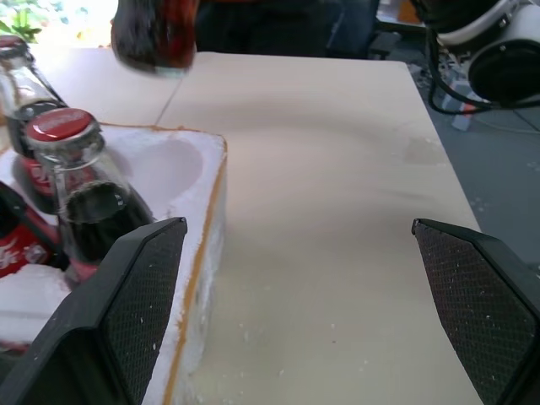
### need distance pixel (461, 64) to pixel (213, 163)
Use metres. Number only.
0.26

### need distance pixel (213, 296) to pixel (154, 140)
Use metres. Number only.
0.14

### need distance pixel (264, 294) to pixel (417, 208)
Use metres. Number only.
0.19

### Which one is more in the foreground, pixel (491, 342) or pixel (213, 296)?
pixel (491, 342)

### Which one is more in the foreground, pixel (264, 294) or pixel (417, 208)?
pixel (264, 294)

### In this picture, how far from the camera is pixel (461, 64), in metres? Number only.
0.32

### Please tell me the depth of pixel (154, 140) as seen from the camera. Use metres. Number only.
0.27

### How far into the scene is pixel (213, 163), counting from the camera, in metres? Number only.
0.25

